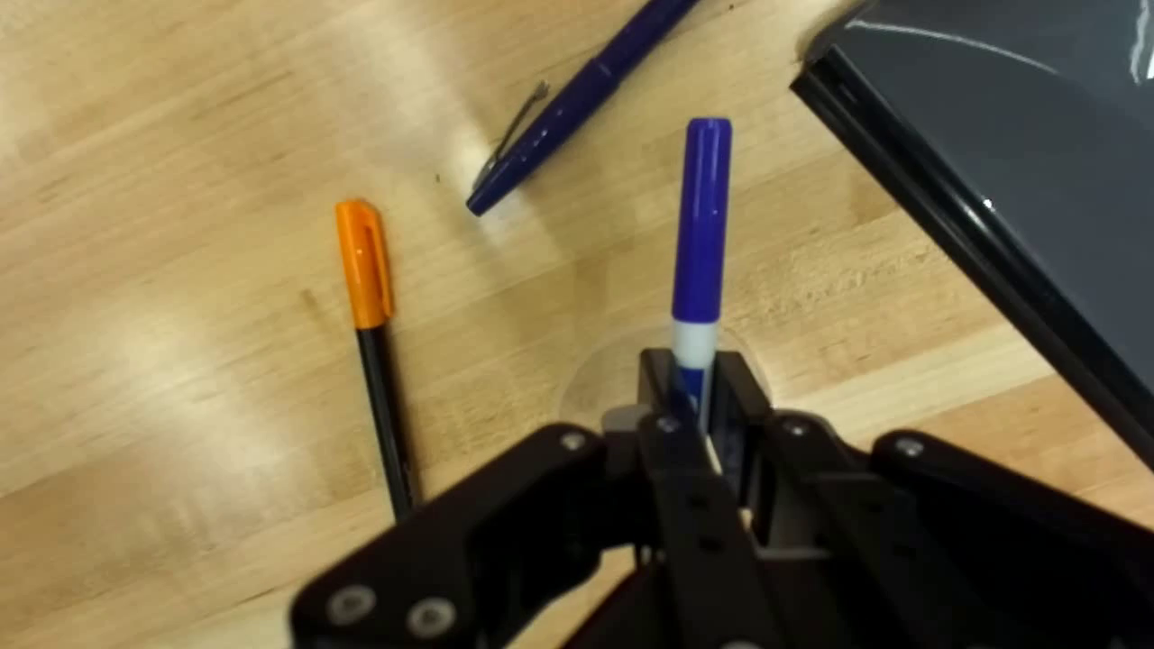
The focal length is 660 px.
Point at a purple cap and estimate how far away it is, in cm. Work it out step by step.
Pixel: (699, 271)
Edges: (695, 321), (711, 118)
Size in pixels = √((711 - 695)² + (321 - 118)²) = 204 px
Physical size ≈ 4.7 cm
Distance from the camera = focal length × physical size / size in pixels = 660 × 4.7 / 204 = 15.2 cm
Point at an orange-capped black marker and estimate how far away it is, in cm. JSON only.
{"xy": [358, 219], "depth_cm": 21.0}
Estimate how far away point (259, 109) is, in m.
0.206
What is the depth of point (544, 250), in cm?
22.1
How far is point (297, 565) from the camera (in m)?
0.260
